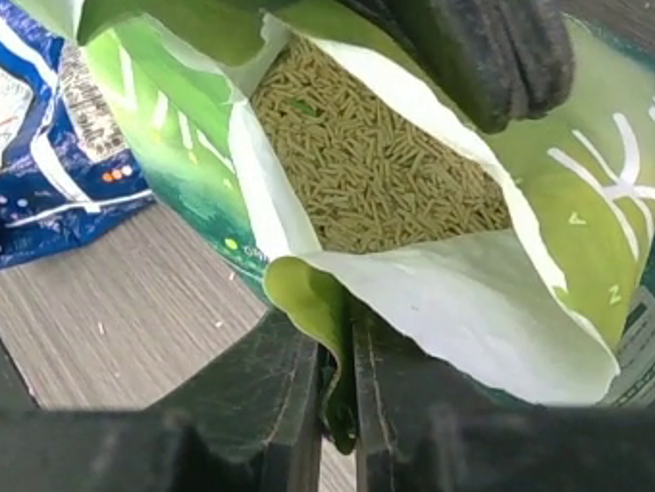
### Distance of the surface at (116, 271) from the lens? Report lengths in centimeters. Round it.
about 45cm

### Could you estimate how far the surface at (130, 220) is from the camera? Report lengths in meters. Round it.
about 0.45m

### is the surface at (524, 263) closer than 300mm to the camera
yes

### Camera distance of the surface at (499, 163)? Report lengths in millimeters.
about 125mm

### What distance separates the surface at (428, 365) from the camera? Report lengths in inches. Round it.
about 4in

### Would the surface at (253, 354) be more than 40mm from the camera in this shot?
yes

